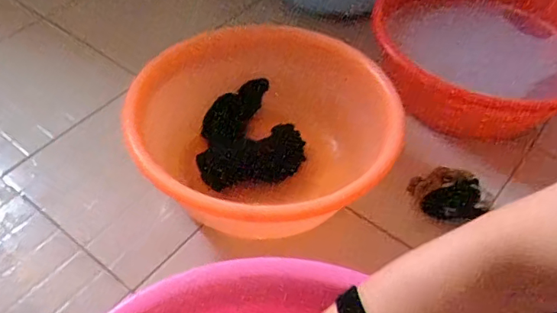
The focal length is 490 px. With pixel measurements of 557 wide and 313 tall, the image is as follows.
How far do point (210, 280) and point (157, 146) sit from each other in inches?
12.70

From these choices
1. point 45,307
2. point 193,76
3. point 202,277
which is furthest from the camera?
point 193,76

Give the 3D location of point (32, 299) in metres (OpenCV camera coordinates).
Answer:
(-0.324, 0.189, 0.609)

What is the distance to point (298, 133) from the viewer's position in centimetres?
77.6

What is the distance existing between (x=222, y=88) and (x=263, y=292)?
0.45 m

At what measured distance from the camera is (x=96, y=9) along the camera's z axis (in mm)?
948

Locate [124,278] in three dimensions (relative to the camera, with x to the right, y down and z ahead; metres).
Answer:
(-0.208, 0.164, 0.637)

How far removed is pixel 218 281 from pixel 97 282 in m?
0.24

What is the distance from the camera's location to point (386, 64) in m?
0.77

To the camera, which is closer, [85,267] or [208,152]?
[85,267]

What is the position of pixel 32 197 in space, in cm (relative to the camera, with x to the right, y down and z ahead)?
(-37.9, 6.2, 72.1)

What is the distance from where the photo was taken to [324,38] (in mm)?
774

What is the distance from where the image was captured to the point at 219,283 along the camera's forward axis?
472mm

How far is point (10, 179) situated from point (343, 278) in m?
0.55

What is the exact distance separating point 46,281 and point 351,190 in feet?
1.37

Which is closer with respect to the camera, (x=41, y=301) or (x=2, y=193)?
(x=41, y=301)

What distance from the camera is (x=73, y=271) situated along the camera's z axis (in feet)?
2.08

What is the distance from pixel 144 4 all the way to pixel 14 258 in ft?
1.69

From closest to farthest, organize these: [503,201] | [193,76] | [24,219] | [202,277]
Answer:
1. [202,277]
2. [24,219]
3. [503,201]
4. [193,76]

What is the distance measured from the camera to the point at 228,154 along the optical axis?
2.533ft

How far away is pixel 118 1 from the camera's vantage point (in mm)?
911

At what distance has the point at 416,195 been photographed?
72.1cm

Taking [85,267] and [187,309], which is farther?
[85,267]
